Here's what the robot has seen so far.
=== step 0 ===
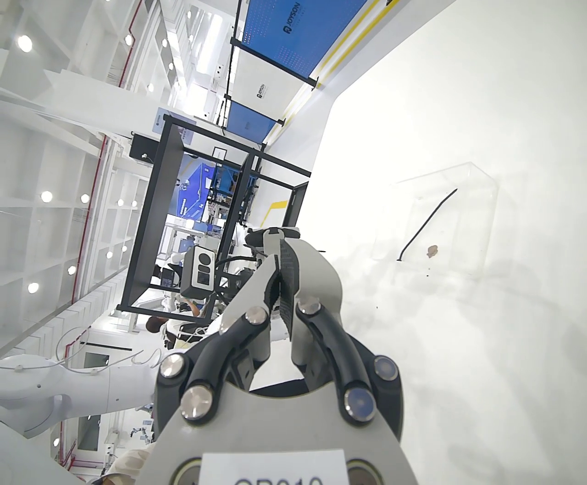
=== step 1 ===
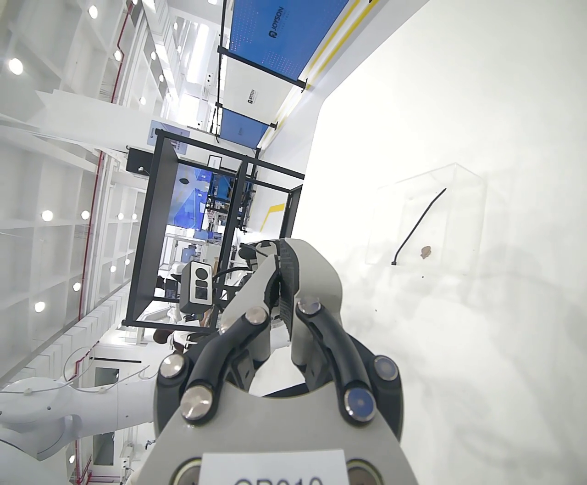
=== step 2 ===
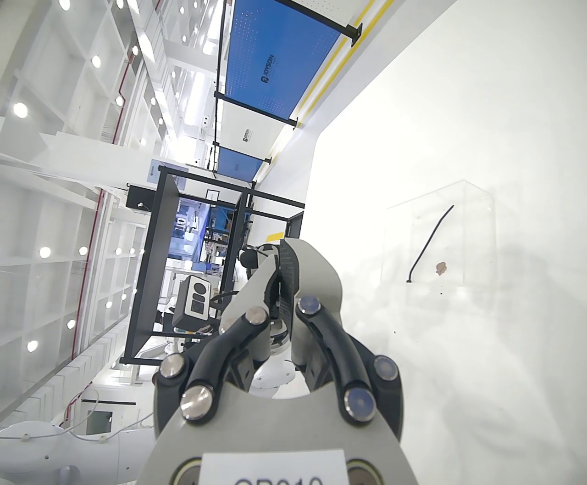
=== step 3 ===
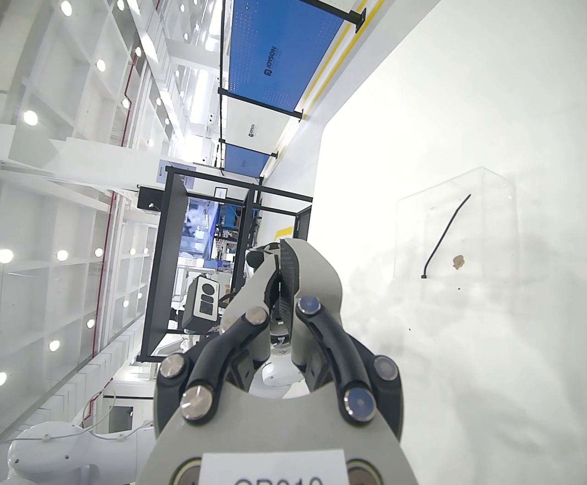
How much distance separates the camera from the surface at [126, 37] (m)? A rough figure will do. 3.4 meters.
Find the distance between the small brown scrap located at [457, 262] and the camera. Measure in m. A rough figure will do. 0.2 meters.
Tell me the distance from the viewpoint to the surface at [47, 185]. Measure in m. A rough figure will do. 2.9 meters.
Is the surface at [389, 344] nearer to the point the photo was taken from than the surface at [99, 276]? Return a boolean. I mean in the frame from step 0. True
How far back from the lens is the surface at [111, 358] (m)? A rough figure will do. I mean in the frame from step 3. 4.2 meters.
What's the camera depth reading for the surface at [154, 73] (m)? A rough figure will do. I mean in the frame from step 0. 4.1 meters.
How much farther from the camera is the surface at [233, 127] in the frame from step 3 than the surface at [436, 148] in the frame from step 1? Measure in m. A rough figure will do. 3.1 meters.
